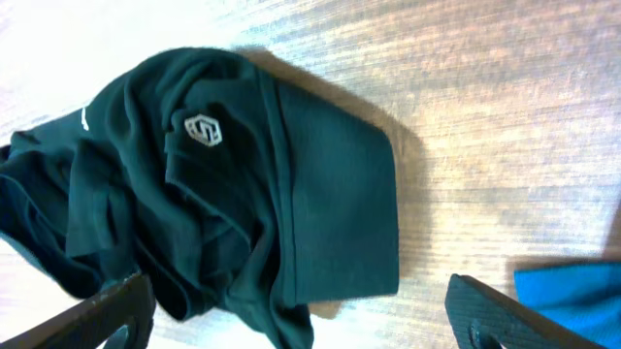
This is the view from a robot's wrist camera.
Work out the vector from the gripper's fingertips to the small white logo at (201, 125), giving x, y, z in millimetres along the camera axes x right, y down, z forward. (-55, -60, 69)
